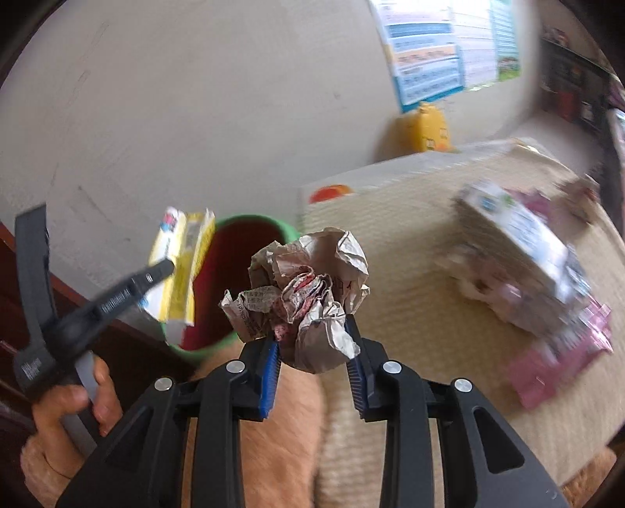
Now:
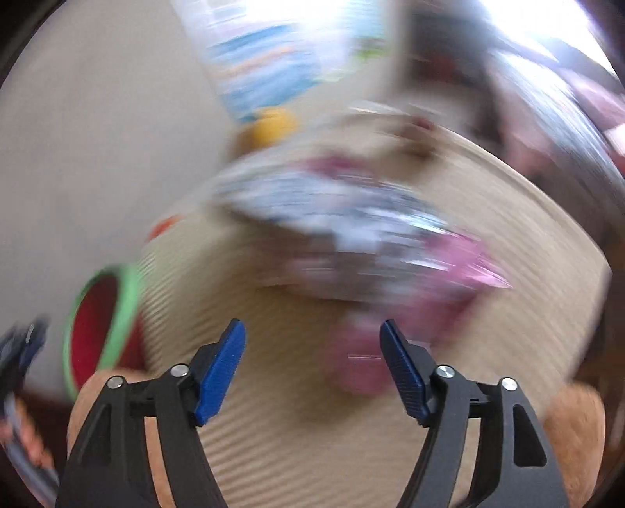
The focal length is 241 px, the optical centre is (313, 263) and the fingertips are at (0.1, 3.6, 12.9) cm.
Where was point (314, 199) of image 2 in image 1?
[543, 245]
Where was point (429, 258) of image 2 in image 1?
[587, 319]
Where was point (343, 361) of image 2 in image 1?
[529, 380]
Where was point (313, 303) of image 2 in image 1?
[496, 321]
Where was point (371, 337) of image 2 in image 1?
[550, 367]
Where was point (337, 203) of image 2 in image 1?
[557, 255]
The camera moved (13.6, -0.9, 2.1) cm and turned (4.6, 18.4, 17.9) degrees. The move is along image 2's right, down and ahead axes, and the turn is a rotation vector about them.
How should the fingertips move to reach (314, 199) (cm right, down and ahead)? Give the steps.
Match in image 1: (543, 245)
Lens distortion: too large to triangulate
Estimated depth: about 16.6 cm
Right of the camera: about 0.1 cm
Down from the camera: about -4.6 cm
From the fingertips = (right, down, depth) - fingertips = (0.1, -4.6, 16.6) - (0.1, 3.6, 12.9) = (0.0, -8.2, 3.7) cm
Is that point where the fingertips would close? no
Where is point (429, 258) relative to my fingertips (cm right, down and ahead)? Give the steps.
Match in image 1: (587, 319)
Lens distortion: too large to triangulate
Estimated depth: about 15.3 cm
Right of the camera: about 8.1 cm
Down from the camera: about -0.4 cm
From the fingertips = (right, down, depth) - fingertips = (8.1, -0.4, 15.3) - (0.1, 3.6, 12.9) = (8.0, -4.0, 2.4) cm
Is that point where the fingertips would close? no
